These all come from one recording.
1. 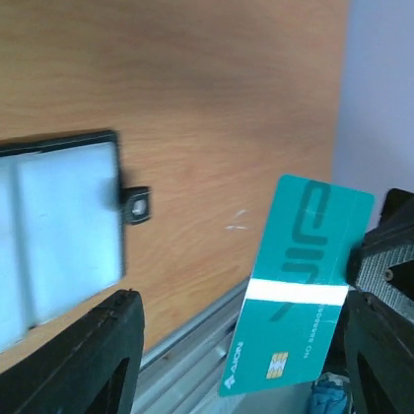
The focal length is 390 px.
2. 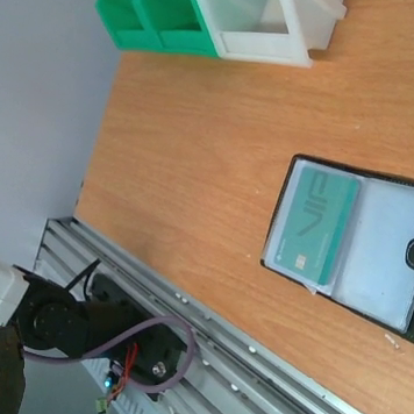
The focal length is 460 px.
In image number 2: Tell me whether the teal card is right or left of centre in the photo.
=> Right
